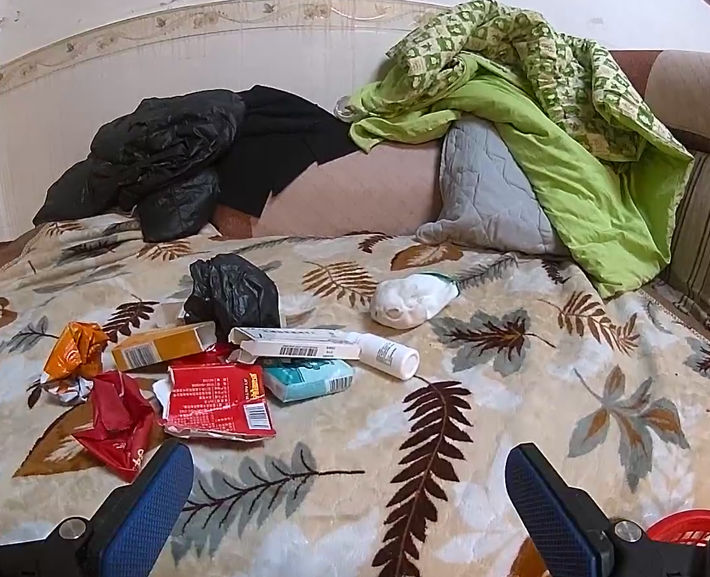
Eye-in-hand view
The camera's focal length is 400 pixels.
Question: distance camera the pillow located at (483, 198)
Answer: 68.8 centimeters

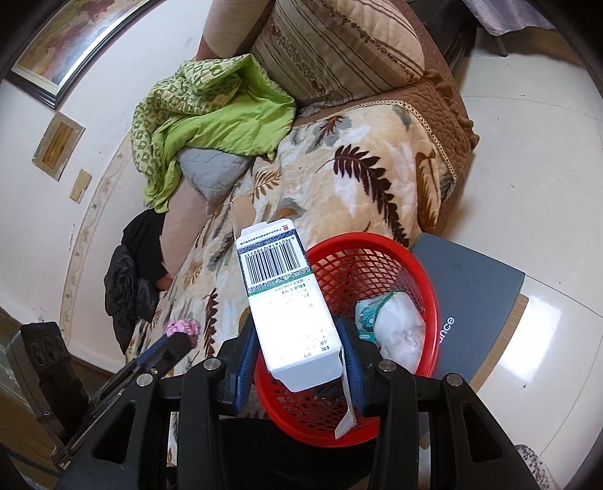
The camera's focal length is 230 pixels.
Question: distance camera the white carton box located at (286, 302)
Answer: 10.5 centimeters

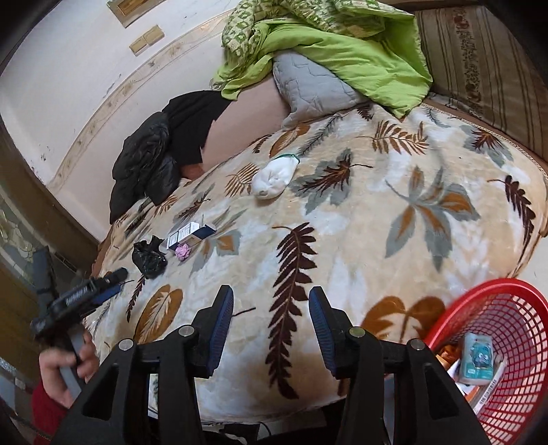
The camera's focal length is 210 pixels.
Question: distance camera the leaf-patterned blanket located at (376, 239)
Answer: 22.4 centimeters

